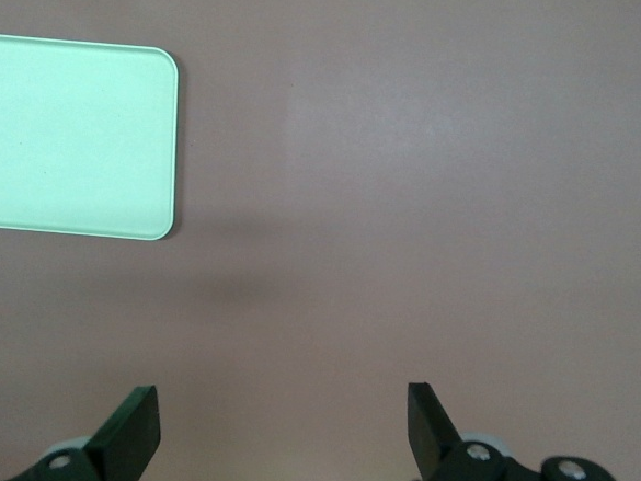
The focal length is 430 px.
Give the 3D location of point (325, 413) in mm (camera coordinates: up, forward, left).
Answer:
(-271, 664, -8)

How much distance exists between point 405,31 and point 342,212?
0.257 m

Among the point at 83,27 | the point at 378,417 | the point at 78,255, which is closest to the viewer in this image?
the point at 83,27

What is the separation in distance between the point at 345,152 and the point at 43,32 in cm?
44.6

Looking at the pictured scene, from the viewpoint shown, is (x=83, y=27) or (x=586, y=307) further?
(x=586, y=307)

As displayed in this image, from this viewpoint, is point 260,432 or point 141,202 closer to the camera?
point 141,202

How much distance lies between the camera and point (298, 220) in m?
0.610

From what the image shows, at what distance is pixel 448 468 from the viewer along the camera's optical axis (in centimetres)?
10.0

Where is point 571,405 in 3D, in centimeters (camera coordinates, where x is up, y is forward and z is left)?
(-25.6, 66.0, -38.8)

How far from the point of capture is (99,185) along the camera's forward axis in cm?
59.7

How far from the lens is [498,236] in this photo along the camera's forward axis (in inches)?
24.11

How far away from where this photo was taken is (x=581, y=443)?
67.2 centimetres

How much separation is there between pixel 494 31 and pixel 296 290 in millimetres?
449

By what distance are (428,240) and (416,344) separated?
0.160 m

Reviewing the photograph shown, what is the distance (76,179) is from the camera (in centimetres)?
59.5

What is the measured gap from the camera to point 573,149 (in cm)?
59.0

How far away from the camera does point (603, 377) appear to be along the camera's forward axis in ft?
2.139

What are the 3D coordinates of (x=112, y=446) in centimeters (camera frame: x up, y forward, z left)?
(-5.6, 11.4, 5.7)

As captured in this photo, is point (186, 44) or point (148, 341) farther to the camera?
point (148, 341)

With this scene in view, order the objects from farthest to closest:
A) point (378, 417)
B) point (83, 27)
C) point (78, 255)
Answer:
1. point (378, 417)
2. point (78, 255)
3. point (83, 27)

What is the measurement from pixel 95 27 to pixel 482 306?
673 millimetres

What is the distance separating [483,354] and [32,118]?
0.739 meters

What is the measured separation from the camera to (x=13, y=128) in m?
0.581
